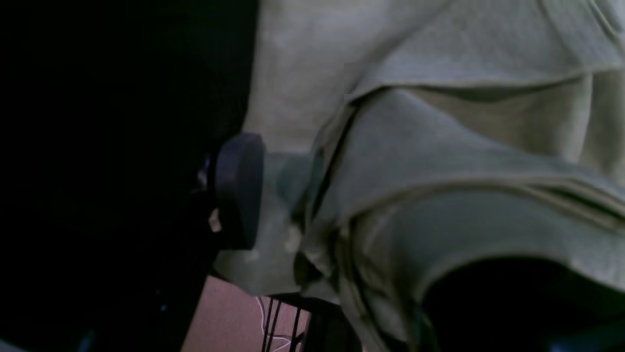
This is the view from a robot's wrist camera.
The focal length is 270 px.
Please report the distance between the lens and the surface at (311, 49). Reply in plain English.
The camera is 0.130 meters from the surface at (311, 49).
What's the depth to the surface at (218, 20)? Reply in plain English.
The depth is 0.140 meters.
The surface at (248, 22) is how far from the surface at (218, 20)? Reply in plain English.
0.017 meters or so.
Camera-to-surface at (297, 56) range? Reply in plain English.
It's 0.131 meters away.
